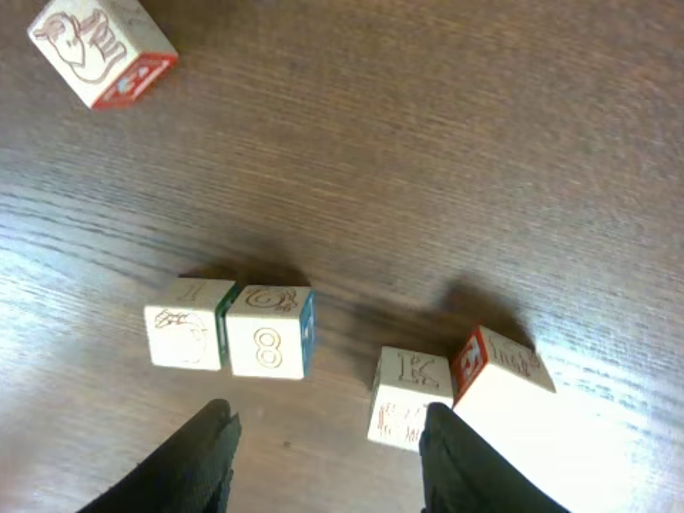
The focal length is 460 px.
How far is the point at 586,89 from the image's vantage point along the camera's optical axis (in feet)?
0.56

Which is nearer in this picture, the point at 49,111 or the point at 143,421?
the point at 49,111

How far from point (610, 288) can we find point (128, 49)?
20.5 centimetres

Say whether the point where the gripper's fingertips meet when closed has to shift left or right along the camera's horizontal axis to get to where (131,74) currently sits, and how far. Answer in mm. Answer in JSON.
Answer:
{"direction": "left", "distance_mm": 72}

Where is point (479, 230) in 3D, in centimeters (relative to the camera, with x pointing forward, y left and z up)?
(19.2, -5.6, 1.1)

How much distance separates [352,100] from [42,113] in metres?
0.14

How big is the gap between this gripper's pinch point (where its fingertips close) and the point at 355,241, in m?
0.11

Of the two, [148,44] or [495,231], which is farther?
[495,231]

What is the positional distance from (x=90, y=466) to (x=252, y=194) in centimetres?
20.0

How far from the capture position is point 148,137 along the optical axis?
19.3 cm

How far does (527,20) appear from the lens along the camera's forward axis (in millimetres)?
164

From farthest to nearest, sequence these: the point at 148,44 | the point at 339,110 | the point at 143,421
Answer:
1. the point at 143,421
2. the point at 339,110
3. the point at 148,44

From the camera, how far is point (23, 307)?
231mm

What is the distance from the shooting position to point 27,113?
0.638 ft

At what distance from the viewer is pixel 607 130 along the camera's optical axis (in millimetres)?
174

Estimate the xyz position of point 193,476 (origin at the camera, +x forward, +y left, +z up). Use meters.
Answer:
(0.068, 0.022, -0.033)

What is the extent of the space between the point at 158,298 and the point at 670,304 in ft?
0.70

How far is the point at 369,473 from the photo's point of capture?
24.4 cm

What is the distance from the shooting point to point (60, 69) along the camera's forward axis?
15.5 cm

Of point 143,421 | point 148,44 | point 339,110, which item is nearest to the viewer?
point 148,44

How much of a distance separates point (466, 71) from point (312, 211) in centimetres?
8.0

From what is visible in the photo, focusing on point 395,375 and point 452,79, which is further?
point 395,375

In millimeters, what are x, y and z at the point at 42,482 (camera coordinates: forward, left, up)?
(276, 185, -139)

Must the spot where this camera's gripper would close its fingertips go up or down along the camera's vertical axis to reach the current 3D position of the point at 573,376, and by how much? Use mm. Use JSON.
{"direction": "down", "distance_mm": 20}

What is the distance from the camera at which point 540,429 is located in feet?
0.61

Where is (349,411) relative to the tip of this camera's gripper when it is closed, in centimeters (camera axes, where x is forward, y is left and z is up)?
(13.6, -0.8, -4.3)

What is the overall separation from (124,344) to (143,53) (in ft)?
0.47
